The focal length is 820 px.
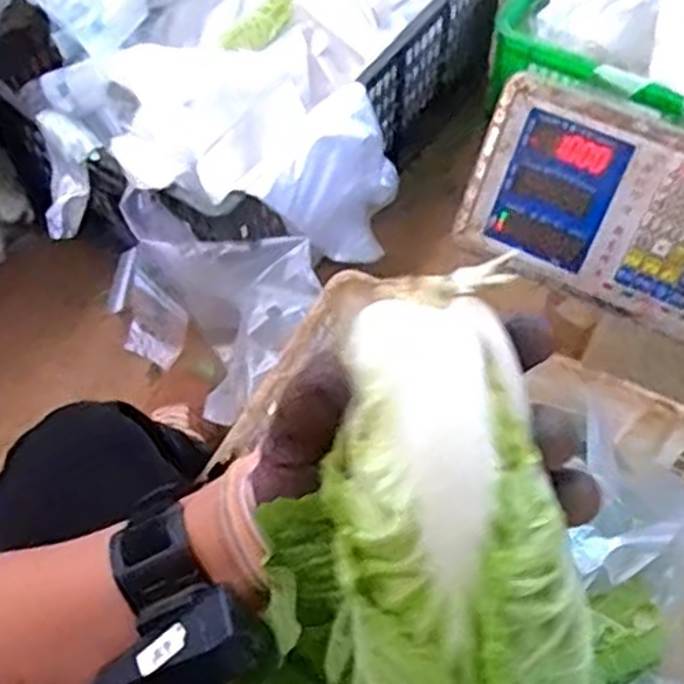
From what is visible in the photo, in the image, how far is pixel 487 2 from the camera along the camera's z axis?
45.05 inches

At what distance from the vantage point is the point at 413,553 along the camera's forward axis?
0.258 m

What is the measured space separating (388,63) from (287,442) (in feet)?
2.604

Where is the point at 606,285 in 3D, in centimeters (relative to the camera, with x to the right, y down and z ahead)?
(22.5, -4.3, 70.2)

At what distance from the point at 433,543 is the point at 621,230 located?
499 millimetres

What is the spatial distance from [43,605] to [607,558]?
0.294 meters

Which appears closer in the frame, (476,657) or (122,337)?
(476,657)

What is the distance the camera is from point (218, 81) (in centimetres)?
95.3

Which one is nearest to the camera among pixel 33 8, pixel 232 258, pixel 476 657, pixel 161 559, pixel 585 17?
pixel 476 657

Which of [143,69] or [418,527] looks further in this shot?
[143,69]

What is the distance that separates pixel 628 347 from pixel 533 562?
81.6cm

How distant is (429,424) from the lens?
0.858ft

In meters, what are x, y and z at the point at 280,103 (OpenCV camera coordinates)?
(-0.070, -0.266, 0.992)

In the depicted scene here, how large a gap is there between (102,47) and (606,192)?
60.6 cm

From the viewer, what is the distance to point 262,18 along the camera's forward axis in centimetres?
102.9

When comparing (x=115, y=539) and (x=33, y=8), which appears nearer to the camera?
(x=115, y=539)

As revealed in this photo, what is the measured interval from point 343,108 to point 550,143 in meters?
0.349

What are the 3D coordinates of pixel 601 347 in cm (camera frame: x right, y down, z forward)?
(32.6, 1.3, 102.8)

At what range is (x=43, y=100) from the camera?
0.983 meters

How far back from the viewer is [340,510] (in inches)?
10.77

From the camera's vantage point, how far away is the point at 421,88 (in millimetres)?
1142

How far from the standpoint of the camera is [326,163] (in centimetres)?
93.3

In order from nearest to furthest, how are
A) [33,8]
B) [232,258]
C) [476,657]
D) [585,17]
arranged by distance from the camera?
1. [476,657]
2. [232,258]
3. [33,8]
4. [585,17]
